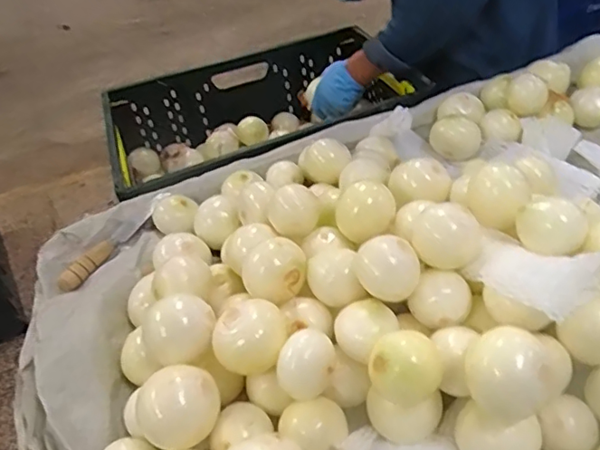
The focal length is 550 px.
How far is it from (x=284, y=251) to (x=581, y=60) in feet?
2.387

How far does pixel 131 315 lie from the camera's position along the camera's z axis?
2.280ft

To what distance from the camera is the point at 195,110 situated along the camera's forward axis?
49.55 inches

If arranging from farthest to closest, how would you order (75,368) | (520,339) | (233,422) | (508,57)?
(508,57), (75,368), (233,422), (520,339)

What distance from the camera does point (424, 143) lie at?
3.017 ft

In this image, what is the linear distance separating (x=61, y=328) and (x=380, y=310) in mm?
380

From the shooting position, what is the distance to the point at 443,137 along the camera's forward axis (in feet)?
2.901

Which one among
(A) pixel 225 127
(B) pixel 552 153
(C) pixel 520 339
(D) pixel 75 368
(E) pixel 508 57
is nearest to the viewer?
(C) pixel 520 339

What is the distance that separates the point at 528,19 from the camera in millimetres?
1000

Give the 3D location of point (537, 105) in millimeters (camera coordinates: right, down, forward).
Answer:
(397, -200, 896)

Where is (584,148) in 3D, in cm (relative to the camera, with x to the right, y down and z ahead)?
(43.0, -11.6, 80.7)

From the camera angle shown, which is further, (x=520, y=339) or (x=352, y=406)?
(x=352, y=406)

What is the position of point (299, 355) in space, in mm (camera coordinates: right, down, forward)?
(0, 129, 543)

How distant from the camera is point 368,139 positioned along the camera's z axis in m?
0.896

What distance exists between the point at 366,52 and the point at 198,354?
71.5 cm

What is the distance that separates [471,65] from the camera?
3.271 feet

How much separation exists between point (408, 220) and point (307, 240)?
129 mm

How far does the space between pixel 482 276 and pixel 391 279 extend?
0.094 meters

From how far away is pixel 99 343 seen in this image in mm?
655

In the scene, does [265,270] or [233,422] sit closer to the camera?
[233,422]

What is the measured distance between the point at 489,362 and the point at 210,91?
3.091 feet

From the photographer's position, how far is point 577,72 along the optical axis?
0.992m

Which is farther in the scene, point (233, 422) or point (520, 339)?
point (233, 422)
